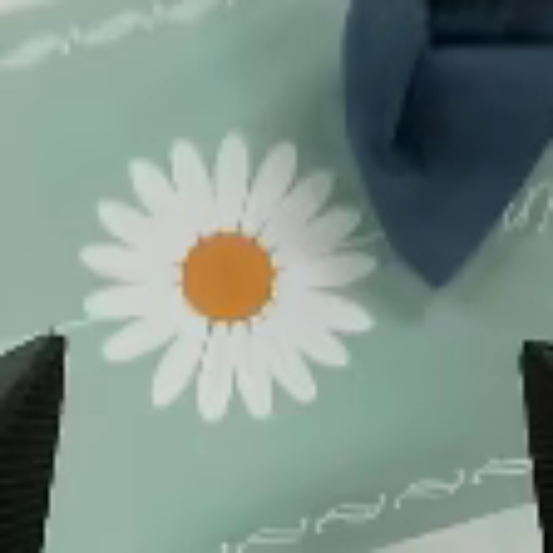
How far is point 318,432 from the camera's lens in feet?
1.64

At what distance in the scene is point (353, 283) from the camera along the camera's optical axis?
0.49 meters

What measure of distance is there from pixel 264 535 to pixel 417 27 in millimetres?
220

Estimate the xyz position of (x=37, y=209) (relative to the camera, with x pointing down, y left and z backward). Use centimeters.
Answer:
(-2.7, 9.6, -48.0)

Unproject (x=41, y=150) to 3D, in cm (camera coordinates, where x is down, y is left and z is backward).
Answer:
(-5.1, 9.4, -47.7)

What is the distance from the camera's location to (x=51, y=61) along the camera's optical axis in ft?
1.55

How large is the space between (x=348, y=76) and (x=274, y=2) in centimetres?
5.8

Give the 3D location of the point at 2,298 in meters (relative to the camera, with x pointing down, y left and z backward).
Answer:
(0.009, 0.111, -0.484)

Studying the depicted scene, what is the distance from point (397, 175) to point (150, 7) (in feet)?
0.39

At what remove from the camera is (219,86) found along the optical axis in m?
0.48

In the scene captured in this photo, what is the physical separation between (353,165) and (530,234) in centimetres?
8.0

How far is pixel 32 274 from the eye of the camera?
1.585 feet

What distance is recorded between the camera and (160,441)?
49.6 cm

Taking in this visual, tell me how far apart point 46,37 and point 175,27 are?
51mm

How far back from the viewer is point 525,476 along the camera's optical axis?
0.51 metres

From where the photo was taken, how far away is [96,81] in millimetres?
475

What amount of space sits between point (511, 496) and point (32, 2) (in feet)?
0.94

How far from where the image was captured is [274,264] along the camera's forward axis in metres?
0.49
